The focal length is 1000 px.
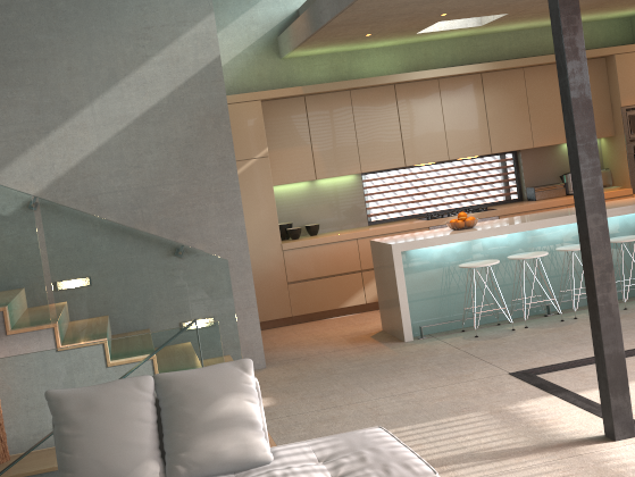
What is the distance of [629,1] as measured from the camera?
1060 centimetres

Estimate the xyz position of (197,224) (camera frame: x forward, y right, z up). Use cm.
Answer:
(871, -104, 12)

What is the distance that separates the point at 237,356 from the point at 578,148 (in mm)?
3223

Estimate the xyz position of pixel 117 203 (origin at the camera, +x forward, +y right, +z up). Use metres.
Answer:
(8.58, -1.70, 0.30)

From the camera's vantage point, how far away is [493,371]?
24.6ft

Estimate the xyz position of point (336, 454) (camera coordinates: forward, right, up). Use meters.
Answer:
(4.66, 0.09, -1.00)

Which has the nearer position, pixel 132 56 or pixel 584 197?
pixel 584 197

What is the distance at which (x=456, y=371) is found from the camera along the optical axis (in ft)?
25.2

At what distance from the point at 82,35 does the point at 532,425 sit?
496 cm

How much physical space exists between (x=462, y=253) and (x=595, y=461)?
4285 millimetres

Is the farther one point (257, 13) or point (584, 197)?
point (257, 13)

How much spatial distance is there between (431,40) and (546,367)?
5.42 meters

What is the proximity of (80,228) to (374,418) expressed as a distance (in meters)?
2.49

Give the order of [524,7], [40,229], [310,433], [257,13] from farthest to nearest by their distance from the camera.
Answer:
[257,13]
[524,7]
[40,229]
[310,433]

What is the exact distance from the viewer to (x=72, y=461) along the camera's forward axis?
4486 millimetres

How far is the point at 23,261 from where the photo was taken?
23.5 ft

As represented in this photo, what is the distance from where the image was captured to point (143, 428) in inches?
180

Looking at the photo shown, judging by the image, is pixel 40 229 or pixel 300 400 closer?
pixel 300 400

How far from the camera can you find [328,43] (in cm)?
1057

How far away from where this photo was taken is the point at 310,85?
10.9 m

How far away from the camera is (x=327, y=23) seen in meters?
8.96

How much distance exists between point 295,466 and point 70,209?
133 inches

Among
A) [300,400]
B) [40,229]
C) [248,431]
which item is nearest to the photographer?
[248,431]
